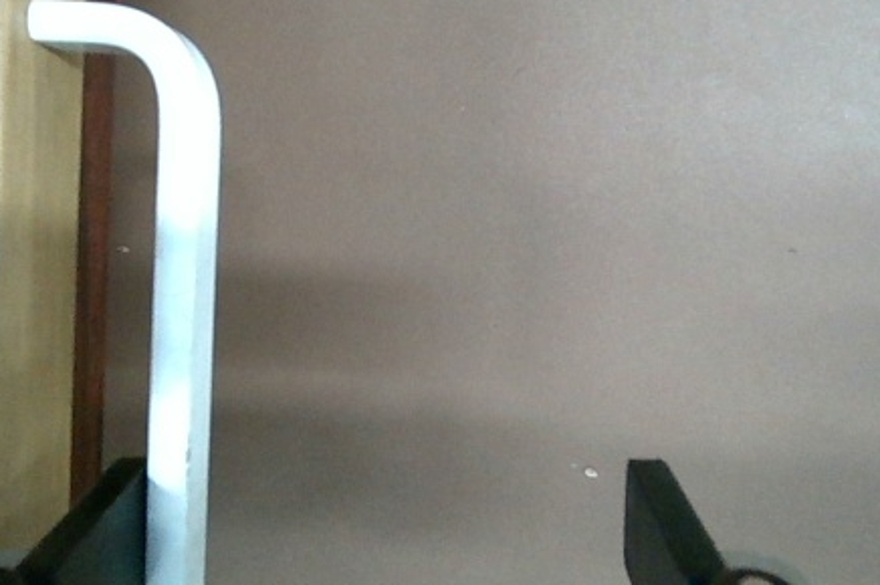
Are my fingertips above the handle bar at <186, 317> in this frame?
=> no
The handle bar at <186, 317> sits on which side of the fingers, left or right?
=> left
